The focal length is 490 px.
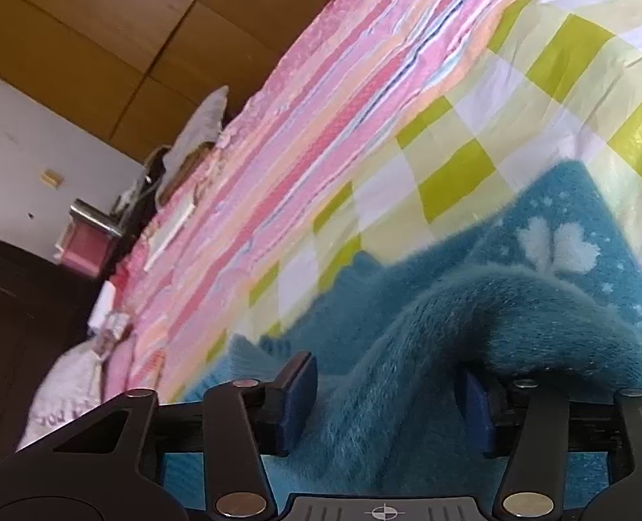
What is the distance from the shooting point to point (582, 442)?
0.077 meters

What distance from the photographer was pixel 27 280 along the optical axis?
1.317m

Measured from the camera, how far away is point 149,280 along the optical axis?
1.047m

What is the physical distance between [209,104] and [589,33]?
1.359 m

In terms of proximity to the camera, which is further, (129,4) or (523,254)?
(129,4)

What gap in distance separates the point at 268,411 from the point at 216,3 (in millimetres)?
2093

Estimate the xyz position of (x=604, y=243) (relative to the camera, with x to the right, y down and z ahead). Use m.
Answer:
(0.106, -0.006, 0.162)

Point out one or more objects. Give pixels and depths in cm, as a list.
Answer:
- white clover motif [557,250]: 17.5 cm

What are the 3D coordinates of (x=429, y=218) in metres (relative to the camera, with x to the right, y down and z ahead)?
(0.069, -0.027, 0.306)

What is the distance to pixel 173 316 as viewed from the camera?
0.779 metres

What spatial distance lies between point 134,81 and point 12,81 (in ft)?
2.188

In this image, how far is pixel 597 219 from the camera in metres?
0.171

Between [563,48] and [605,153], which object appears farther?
[563,48]

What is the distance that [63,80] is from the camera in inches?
77.23

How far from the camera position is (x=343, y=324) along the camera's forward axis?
0.294 meters

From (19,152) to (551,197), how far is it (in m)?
2.153

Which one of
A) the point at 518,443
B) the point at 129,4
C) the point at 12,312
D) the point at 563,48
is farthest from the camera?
the point at 129,4

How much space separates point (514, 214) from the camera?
0.659ft
